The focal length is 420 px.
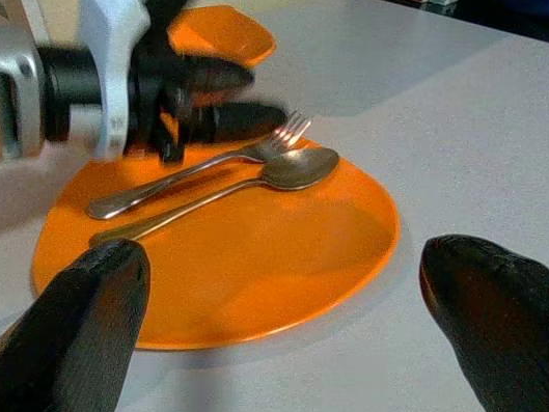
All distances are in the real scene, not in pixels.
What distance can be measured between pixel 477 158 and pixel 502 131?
0.195ft

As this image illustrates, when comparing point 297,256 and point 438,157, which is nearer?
point 297,256

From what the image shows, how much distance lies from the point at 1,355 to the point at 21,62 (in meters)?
0.16

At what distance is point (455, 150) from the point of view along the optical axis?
350 millimetres

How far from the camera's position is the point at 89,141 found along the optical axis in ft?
0.70

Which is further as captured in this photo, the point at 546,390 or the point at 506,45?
the point at 506,45

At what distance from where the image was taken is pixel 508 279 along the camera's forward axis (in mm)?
75

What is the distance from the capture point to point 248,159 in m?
0.32

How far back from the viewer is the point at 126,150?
0.23 meters

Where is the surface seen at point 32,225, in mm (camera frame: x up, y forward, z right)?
(-13, 267, -158)

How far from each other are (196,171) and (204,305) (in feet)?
0.39

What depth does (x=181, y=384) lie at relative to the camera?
0.628 ft

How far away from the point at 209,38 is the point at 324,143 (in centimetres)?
19.7

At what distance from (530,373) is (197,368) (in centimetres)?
15.9

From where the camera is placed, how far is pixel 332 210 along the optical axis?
0.28 metres

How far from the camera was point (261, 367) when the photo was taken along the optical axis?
0.654ft

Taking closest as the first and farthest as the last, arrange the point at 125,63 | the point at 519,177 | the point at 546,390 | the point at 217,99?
the point at 546,390 → the point at 125,63 → the point at 217,99 → the point at 519,177

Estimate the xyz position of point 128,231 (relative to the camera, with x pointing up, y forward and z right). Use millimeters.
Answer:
(-16, 258, -91)

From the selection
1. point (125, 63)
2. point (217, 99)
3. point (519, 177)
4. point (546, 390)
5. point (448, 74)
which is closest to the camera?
point (546, 390)

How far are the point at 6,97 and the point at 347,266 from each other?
0.19 m

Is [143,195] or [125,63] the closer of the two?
[125,63]

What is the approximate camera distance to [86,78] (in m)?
0.20

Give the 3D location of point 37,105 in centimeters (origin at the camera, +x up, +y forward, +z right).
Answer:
(4.6, 18.8, -10.8)
